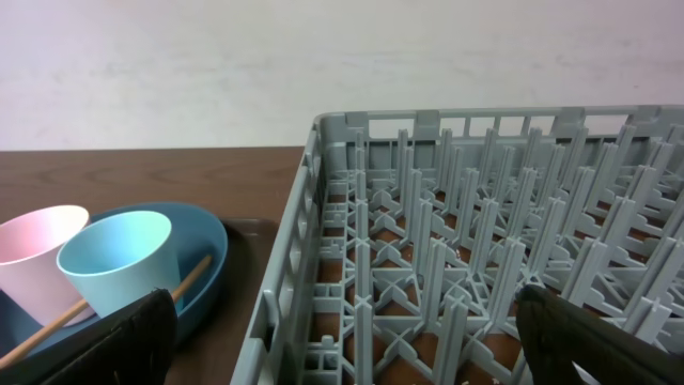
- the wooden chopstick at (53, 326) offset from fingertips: Left: 205mm, down: 119mm, forward: 110mm.
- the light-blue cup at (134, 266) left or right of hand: Left.
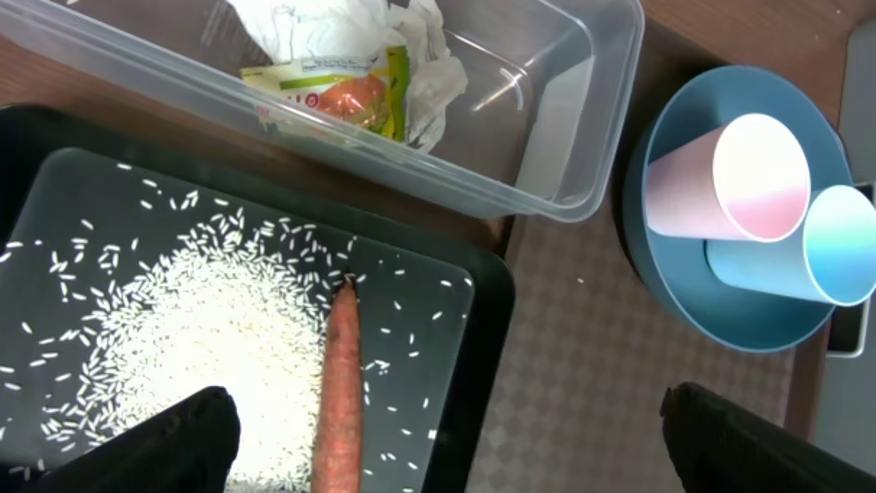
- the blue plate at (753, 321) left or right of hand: Right.
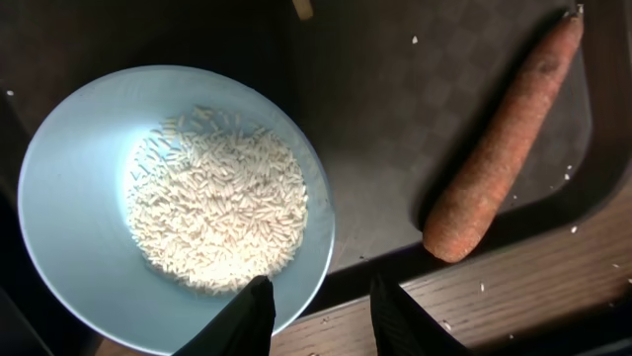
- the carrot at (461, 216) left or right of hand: Right.
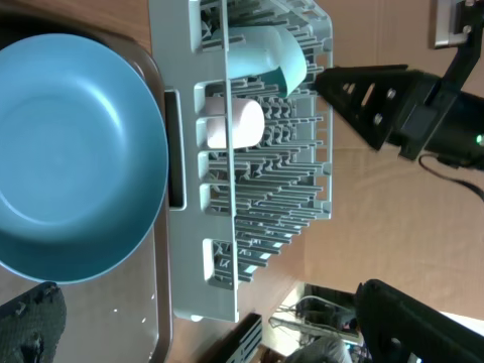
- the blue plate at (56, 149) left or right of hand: Left.
